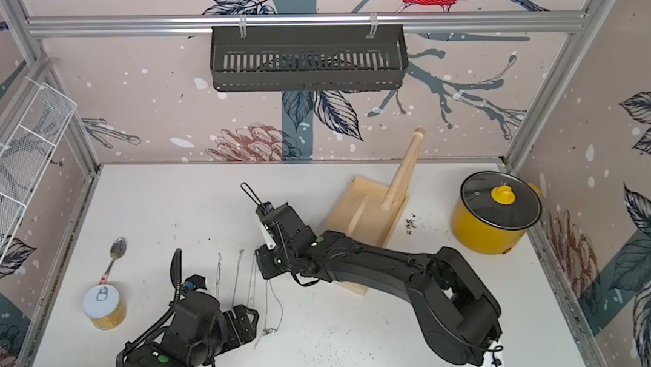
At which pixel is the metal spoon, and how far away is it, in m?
(118, 247), 1.036 m
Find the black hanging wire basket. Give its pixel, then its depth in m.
(282, 57), 1.069 m
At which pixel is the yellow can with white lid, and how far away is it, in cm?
(102, 304), 90.7 cm
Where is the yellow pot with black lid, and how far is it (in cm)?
(495, 210), 97.1 cm
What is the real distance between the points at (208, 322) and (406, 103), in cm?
76.8
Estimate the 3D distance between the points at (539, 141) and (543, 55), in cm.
23.5
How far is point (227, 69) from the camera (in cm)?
94.5
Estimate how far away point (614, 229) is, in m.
0.85
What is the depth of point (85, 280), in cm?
100.5
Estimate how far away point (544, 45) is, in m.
1.00
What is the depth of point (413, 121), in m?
1.18
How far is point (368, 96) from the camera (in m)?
1.13
